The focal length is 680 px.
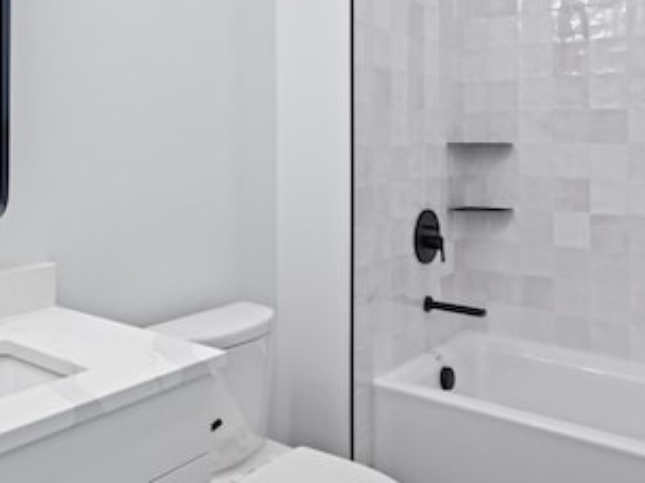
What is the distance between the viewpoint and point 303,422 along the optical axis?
2.22 metres

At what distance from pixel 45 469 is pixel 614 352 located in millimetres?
2074

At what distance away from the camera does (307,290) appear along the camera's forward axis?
2.17 m

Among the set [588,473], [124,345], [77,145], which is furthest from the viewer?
[588,473]

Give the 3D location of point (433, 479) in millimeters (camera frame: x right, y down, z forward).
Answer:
(316, 688, 2176)

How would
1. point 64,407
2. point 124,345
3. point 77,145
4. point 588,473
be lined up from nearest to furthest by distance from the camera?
1. point 64,407
2. point 124,345
3. point 77,145
4. point 588,473

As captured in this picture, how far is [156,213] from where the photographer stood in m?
1.77

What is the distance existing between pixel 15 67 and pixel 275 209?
99 cm

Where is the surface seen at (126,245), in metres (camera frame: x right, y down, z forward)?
(-0.50, 0.01, 1.70)

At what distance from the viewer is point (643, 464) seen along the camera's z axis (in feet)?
6.07

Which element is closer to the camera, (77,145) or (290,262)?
(77,145)

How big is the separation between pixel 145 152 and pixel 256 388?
677mm

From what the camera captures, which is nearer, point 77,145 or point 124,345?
point 124,345

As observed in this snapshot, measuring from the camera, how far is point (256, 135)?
2.09 meters

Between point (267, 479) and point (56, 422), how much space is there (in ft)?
2.67

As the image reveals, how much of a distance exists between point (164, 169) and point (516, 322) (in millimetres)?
1540

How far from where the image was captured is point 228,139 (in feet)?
6.49

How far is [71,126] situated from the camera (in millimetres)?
1523

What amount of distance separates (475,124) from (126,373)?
193 cm

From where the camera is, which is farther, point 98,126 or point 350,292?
point 350,292

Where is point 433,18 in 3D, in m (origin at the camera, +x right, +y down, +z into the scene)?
(0.40, -0.81, 2.42)

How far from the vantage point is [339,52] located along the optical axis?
201cm

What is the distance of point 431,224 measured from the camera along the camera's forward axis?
2447mm
